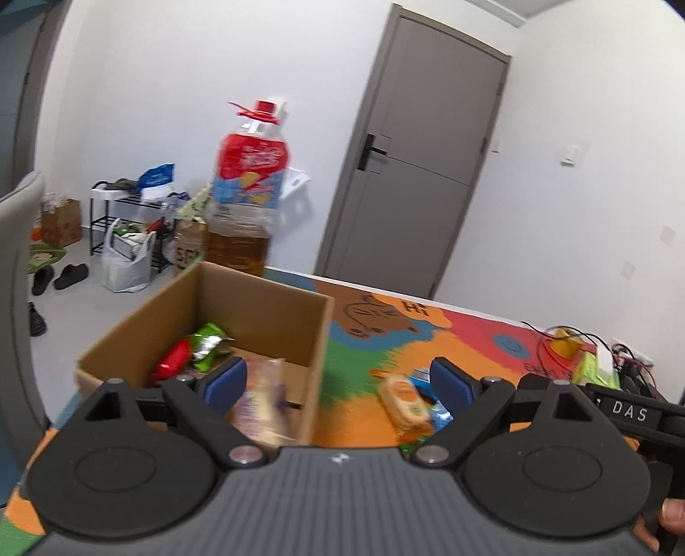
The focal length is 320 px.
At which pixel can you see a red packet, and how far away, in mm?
(173, 364), 260 mm

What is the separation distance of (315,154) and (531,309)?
1448 mm

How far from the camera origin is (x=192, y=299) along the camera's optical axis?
0.322 metres

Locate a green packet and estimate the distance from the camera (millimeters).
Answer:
(207, 344), 297 millimeters

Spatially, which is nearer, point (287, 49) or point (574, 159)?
point (574, 159)

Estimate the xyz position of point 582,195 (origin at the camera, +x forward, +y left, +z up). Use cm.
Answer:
(97.5, -98.6, 36.6)

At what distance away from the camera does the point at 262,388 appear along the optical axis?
24.9cm

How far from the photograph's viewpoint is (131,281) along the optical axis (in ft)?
4.953

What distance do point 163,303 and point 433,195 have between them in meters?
1.937

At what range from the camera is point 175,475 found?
0.048 m

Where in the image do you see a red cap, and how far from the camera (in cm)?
(265, 107), 41.2 cm

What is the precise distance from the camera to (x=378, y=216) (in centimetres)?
197.5

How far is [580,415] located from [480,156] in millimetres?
2148

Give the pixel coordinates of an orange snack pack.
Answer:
[405, 400]

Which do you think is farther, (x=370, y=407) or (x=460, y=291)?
(x=460, y=291)

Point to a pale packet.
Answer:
(261, 406)

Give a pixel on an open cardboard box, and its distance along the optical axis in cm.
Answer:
(274, 299), 33.0 cm

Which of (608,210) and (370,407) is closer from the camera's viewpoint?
(370,407)

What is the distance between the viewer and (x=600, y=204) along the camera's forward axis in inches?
34.44

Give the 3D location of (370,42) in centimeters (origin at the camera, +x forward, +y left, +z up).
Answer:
(150.4, -18.8, 146.5)

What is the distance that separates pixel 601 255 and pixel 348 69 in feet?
5.389

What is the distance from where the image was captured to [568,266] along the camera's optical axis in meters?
1.029

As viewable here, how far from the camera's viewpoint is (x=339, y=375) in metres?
0.374
